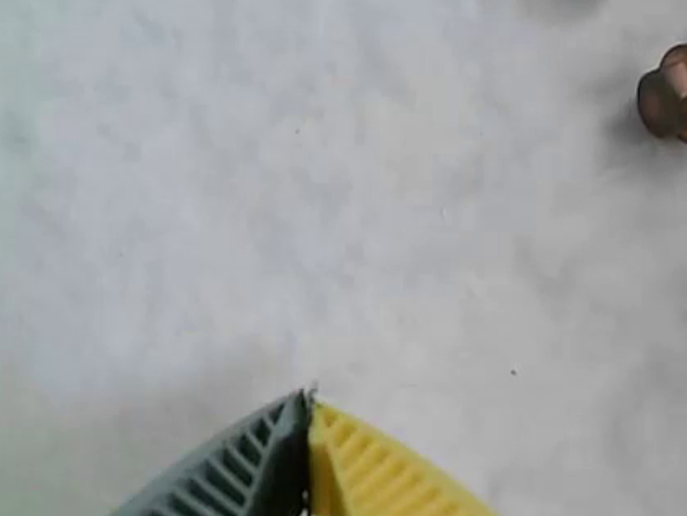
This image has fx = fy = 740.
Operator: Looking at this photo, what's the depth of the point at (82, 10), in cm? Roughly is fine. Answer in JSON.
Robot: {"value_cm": 18}
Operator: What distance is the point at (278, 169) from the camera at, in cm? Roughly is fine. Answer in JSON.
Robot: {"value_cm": 16}
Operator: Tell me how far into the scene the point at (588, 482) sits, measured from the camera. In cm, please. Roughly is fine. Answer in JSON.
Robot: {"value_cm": 14}
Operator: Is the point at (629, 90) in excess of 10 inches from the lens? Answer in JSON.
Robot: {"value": false}
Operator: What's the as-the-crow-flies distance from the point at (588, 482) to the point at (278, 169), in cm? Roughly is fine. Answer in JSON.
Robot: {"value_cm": 9}
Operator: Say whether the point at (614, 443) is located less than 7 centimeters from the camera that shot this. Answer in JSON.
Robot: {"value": false}
